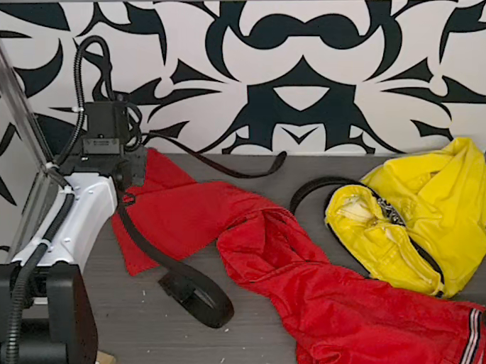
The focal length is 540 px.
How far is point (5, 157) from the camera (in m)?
1.10
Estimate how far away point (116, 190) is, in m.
0.69
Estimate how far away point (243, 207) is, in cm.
107.7
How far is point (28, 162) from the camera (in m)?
1.23
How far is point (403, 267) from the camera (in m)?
1.03
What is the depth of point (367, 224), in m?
1.08
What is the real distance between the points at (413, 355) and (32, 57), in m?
0.91
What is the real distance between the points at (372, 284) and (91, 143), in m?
0.55
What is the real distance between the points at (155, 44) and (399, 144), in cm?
58.7
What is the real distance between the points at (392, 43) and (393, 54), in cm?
2.6
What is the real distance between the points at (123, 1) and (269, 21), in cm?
26.8
